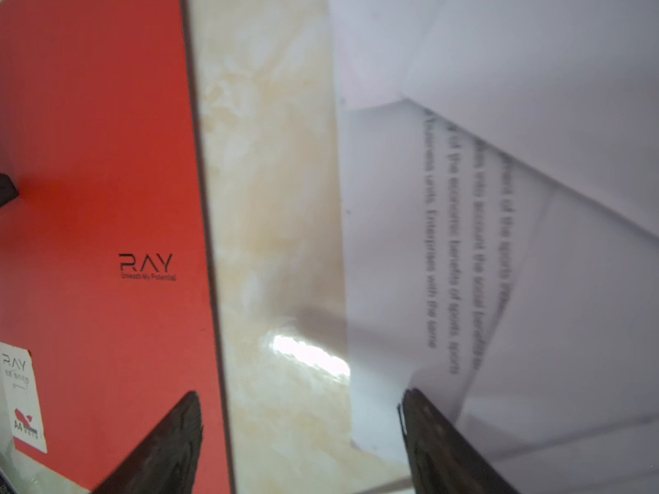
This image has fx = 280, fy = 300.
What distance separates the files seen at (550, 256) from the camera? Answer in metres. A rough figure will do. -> 0.08 metres
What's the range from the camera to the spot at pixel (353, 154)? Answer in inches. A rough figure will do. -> 4 inches
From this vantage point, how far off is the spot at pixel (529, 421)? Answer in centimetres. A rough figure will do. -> 9 centimetres
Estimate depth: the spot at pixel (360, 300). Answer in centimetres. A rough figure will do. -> 10 centimetres
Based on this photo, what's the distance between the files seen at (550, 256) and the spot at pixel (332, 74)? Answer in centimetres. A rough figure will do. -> 8 centimetres
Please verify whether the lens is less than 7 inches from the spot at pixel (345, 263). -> yes
